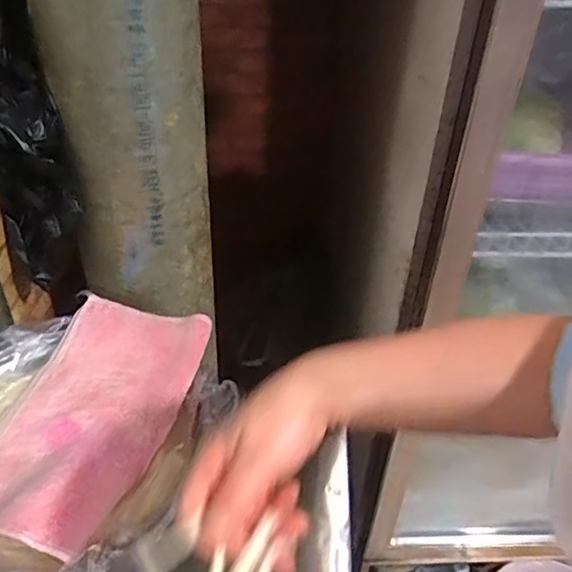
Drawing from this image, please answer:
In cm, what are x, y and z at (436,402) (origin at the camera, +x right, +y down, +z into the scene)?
(8.9, 6.9, 35.8)

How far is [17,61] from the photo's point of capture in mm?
553

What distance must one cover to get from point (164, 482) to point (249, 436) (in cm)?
18.2

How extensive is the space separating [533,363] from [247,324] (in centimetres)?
73.4

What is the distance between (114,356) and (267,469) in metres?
0.29

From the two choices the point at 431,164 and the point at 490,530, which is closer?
the point at 431,164

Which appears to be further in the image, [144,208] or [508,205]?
[508,205]

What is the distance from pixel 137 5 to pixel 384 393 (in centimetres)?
38.6

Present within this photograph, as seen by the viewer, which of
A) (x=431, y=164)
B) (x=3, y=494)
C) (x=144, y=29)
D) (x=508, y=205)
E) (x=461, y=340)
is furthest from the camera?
(x=508, y=205)

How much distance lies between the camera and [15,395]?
1.823 feet

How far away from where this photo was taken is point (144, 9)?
0.50 meters

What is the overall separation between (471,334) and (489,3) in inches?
11.87

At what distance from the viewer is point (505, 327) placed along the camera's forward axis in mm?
381

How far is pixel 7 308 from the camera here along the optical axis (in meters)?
0.69

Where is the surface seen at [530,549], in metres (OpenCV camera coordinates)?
(0.387, 0.417, 0.981)

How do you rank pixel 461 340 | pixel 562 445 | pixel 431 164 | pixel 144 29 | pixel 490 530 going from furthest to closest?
1. pixel 490 530
2. pixel 431 164
3. pixel 144 29
4. pixel 461 340
5. pixel 562 445

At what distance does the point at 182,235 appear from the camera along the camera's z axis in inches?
26.73

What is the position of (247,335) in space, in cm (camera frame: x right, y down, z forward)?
(-7.1, 8.8, 106.0)

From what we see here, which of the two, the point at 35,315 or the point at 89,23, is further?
the point at 35,315

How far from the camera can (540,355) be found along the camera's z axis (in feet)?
1.19

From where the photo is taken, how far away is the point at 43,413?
531mm

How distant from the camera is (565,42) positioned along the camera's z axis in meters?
0.60
